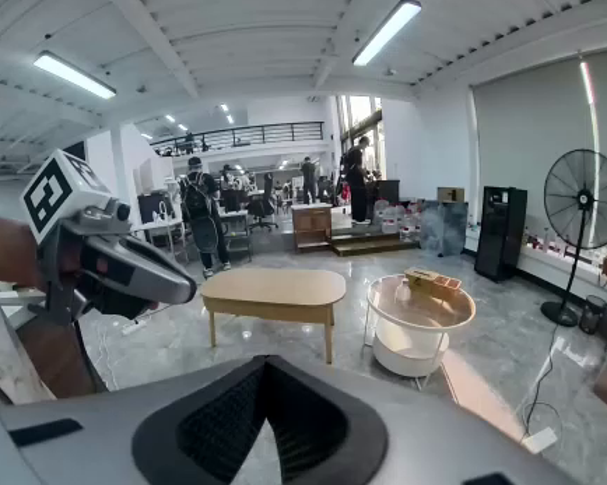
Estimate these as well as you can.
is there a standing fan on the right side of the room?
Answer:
yes, there's a big standing fan on the right.
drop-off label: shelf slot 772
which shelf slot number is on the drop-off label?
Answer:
the label says shelf slot 772.
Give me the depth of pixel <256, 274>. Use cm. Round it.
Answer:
~158 cm
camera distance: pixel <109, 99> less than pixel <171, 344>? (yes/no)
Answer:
no
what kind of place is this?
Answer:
a big open office or workshop
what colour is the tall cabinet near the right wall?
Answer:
black
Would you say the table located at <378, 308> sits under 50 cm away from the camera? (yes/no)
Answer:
no
